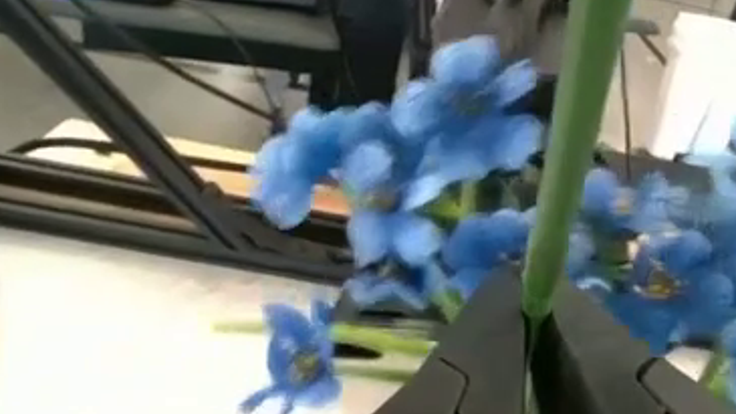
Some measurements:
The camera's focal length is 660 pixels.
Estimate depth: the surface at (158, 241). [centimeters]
52.5
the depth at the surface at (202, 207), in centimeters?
50.5
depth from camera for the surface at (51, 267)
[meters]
0.497
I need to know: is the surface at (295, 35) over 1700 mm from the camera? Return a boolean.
False
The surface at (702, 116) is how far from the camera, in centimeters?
249.9
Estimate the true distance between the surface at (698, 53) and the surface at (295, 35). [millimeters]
2114
